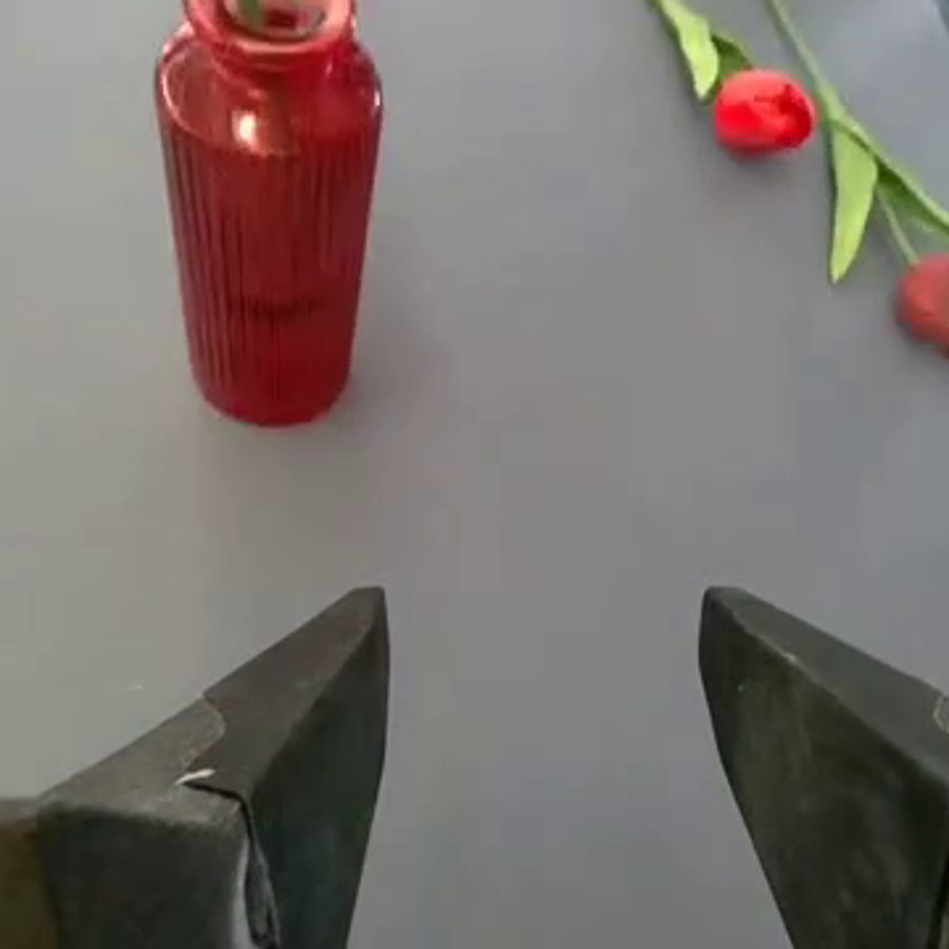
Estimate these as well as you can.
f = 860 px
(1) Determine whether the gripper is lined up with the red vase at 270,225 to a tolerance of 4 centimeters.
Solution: nope
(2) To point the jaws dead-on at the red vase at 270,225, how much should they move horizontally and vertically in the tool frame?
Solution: 5.7 centimeters left / 4.4 centimeters up
